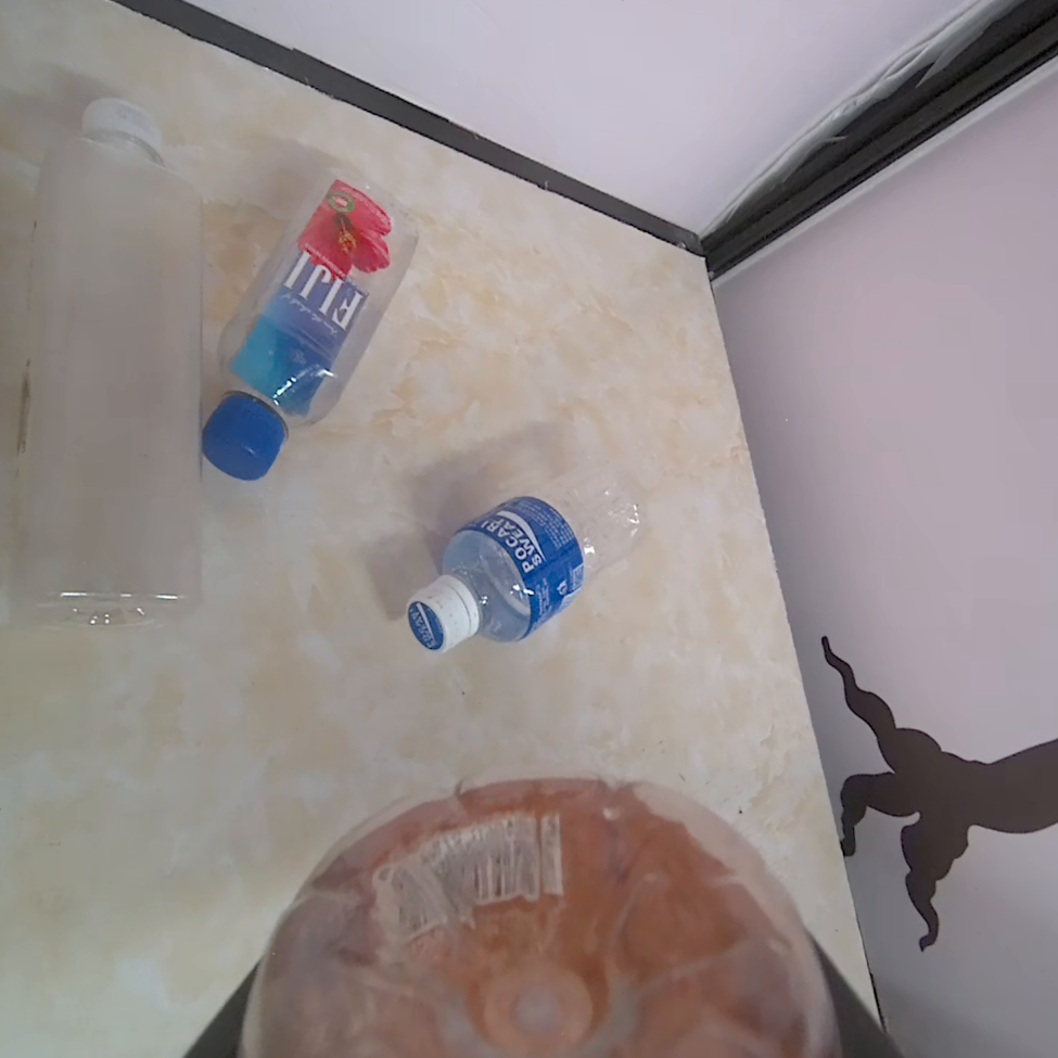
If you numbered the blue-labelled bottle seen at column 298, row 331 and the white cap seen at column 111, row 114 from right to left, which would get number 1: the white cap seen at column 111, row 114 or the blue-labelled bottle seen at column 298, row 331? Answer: The blue-labelled bottle
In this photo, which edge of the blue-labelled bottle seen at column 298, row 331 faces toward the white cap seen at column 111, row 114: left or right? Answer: Left
